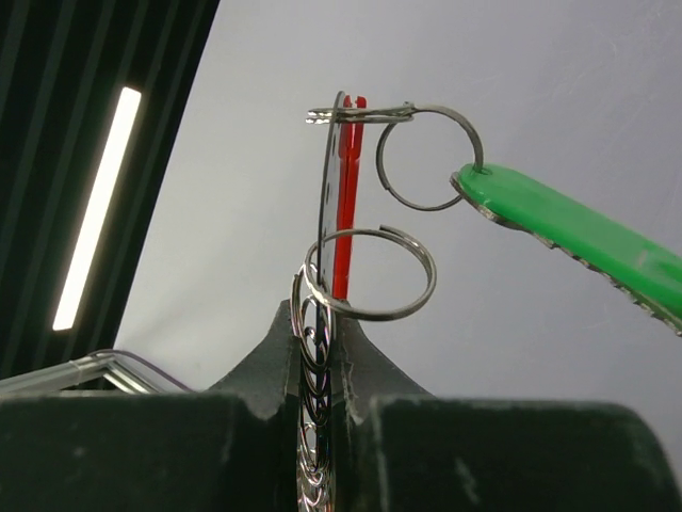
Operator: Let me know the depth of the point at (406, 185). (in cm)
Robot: 66.1 cm.
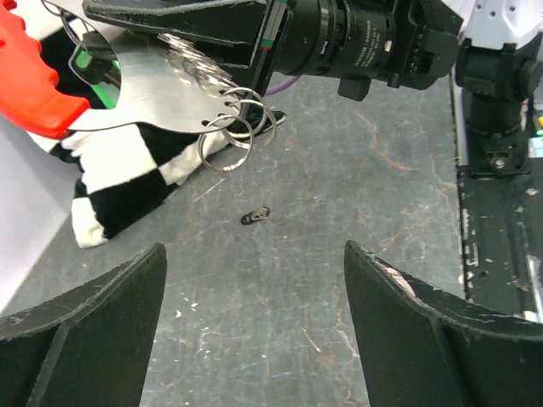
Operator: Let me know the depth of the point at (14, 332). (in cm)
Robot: 6.5 cm.
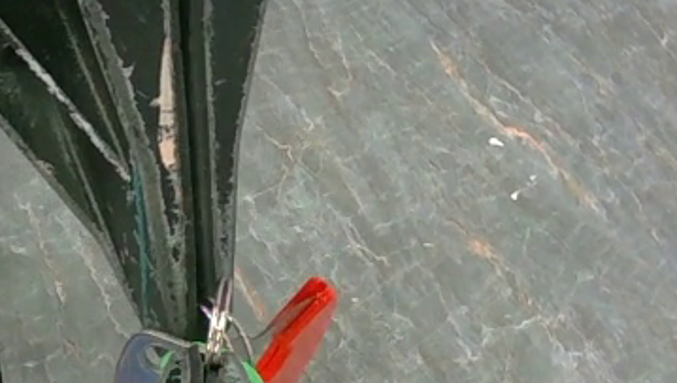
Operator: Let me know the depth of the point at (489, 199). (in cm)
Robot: 61.4 cm.
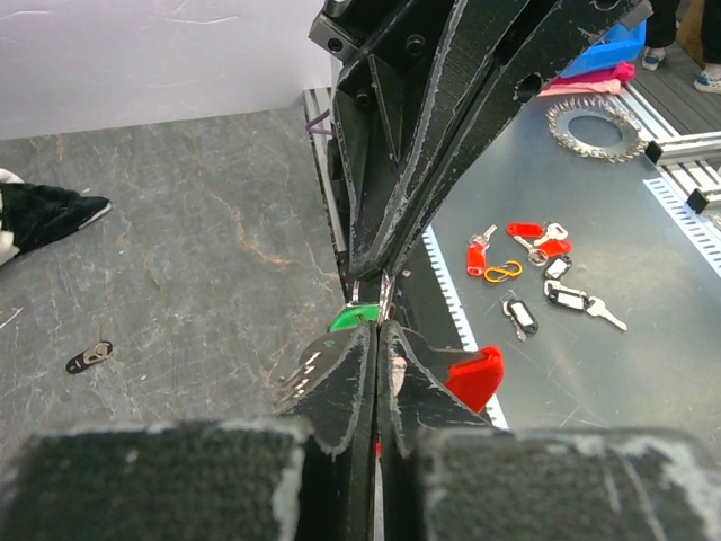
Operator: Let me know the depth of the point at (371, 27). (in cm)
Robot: 18.6 cm.
